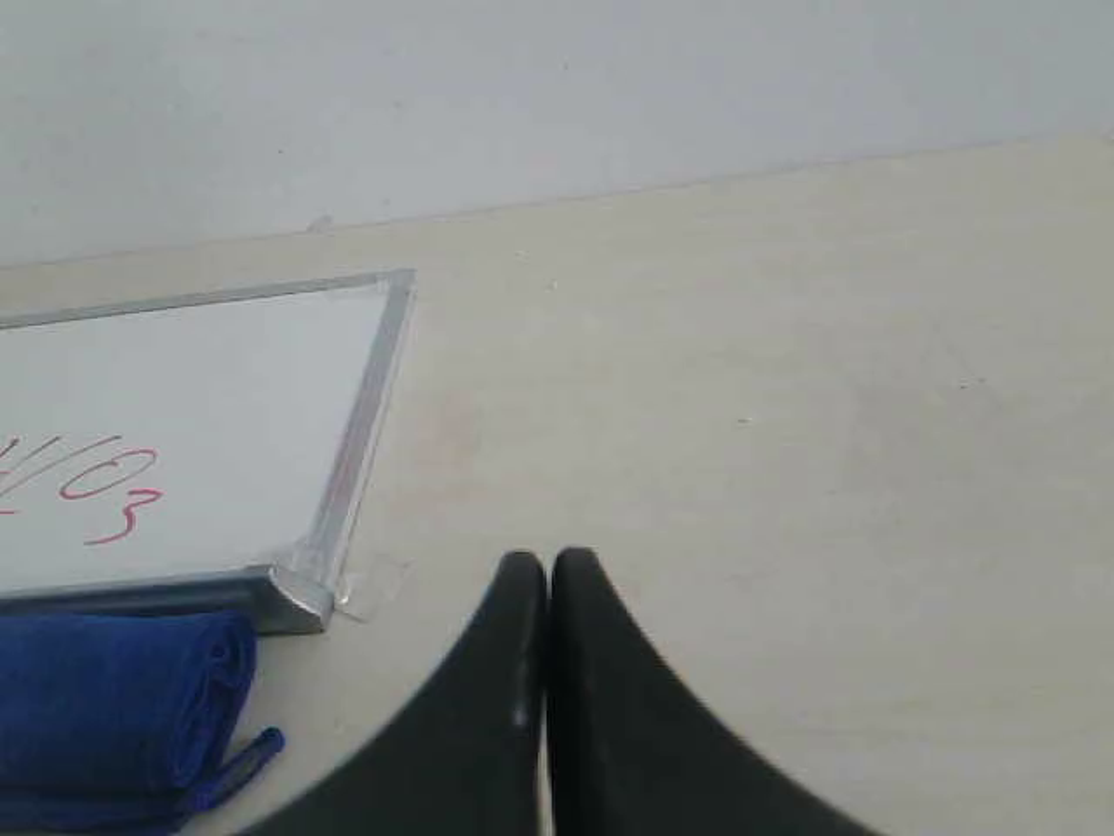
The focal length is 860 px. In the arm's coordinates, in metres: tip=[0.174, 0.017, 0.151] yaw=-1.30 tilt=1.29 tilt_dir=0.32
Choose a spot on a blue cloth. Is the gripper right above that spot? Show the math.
Blue cloth: pixel (114, 714)
Going straight down, the gripper lands: below the picture
Gap right in the picture ≈ -0.168 m
Gap up in the picture ≈ 0.086 m
Picture right, in the arm's axes = (cos(yaw), sin(yaw)) = (cos(-1.30), sin(-1.30)) = (0.267, -0.964)
Picture up, in the arm's axes = (-sin(yaw), cos(yaw)) = (0.964, 0.267)
Move = gap right * picture right + gap up * picture up = -0.168 * (0.267, -0.964) + 0.086 * (0.964, 0.267) = (0.038, 0.185) m
Target = tip + move = (0.174, 0.017) + (0.038, 0.185) = (0.212, 0.202) m
Length of the move = sqrt(0.038^2 + 0.185^2) = 0.189 m
Lined up (within 0.02 m)? 0.189 >= 0.02, so no
